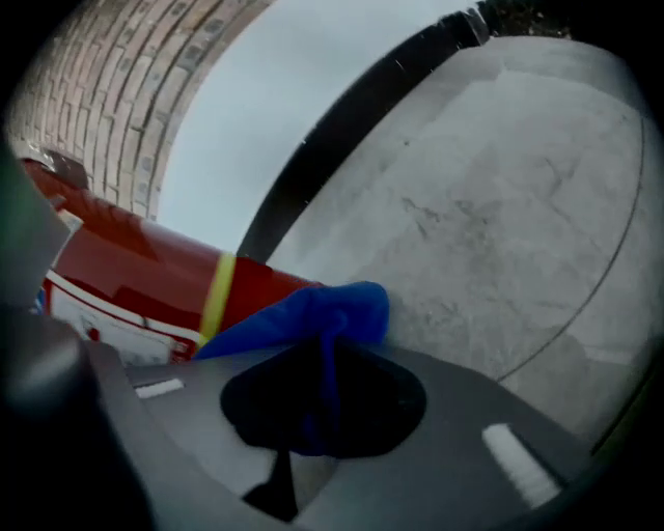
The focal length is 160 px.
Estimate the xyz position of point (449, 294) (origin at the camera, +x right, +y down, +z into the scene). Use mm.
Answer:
(84, 24, 93)

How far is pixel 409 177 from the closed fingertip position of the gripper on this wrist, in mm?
179

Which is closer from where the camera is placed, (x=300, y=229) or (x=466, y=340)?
(x=466, y=340)

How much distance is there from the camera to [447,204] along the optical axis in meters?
0.111

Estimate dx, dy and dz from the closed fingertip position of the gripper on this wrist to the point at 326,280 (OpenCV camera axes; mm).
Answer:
(2, -26, 101)

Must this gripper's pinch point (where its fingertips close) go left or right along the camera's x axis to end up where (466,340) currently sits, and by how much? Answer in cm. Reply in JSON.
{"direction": "right", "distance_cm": 9.4}

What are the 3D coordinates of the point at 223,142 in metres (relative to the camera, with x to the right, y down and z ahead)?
(-0.209, -0.232, 0.227)

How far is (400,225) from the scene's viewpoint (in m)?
0.143

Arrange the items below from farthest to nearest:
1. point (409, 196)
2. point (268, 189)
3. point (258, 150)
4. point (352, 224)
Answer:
1. point (268, 189)
2. point (258, 150)
3. point (352, 224)
4. point (409, 196)

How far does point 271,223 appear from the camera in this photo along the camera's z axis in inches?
13.94

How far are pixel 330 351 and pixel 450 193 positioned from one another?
161 mm

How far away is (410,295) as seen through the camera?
0.379 ft

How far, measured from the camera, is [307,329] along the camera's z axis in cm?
10.0

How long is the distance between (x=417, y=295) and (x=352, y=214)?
13.9cm

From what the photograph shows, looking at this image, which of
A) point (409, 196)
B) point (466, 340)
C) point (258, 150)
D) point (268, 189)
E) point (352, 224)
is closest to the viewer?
point (466, 340)

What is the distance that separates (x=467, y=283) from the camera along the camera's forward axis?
0.086m

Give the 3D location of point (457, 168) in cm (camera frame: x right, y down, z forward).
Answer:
(11.9, -8.6, 10.9)

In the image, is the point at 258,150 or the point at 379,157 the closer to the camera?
the point at 379,157

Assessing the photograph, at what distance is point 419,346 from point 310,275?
179mm

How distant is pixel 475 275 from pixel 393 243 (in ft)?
0.251

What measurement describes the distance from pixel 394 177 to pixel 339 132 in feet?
0.560

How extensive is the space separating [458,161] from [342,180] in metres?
0.188

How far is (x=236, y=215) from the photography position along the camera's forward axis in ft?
1.068

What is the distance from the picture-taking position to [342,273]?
0.186m

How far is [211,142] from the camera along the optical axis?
0.728 ft

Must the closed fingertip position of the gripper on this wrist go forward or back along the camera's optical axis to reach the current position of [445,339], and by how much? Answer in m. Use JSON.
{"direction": "back", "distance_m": 0.022}

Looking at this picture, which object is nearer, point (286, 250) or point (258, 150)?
point (258, 150)
